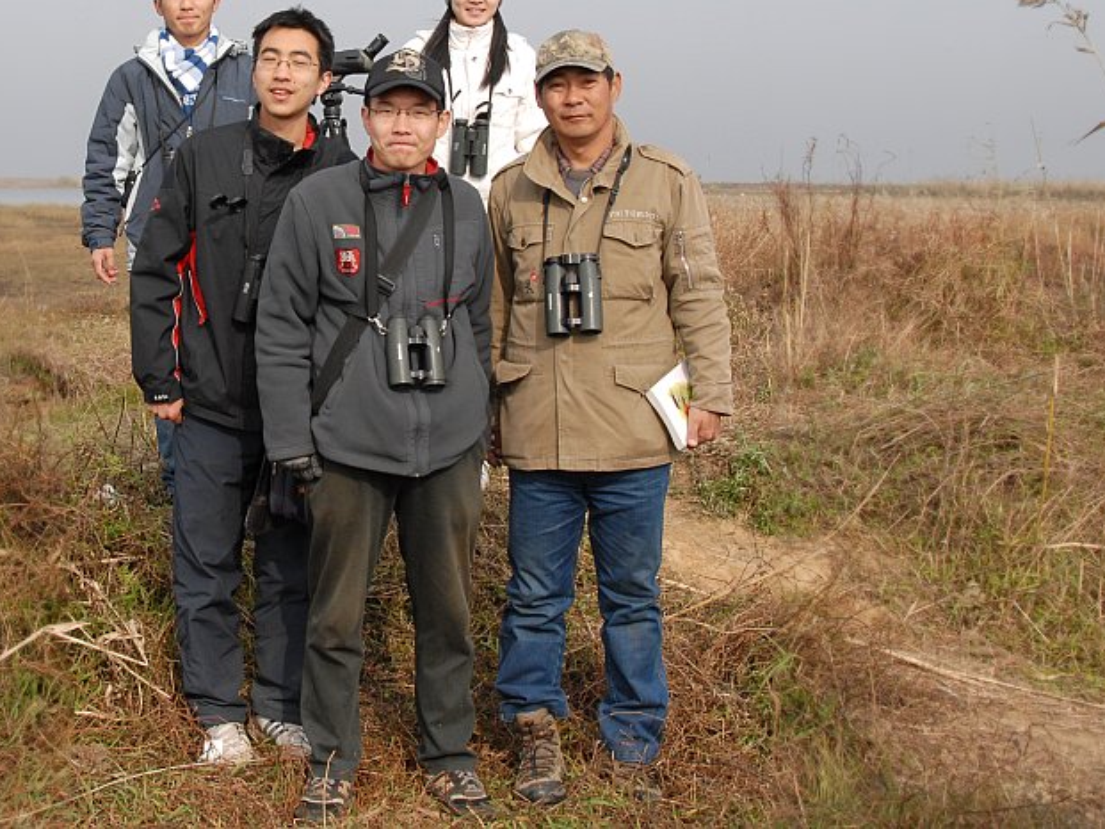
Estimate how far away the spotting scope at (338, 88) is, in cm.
384.6
